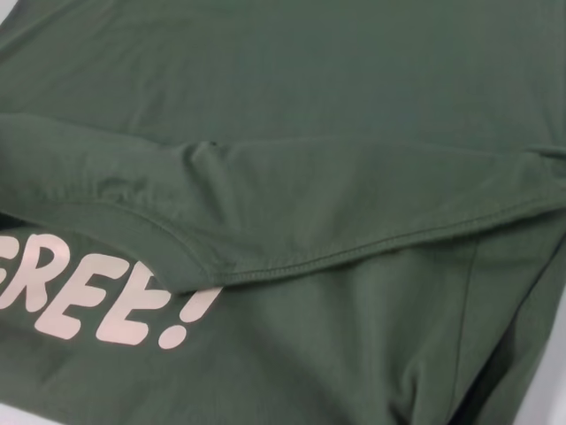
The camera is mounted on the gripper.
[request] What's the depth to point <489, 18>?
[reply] approx. 356 mm
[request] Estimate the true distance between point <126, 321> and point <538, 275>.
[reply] approx. 199 mm
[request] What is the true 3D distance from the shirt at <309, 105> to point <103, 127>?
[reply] approx. 156 mm
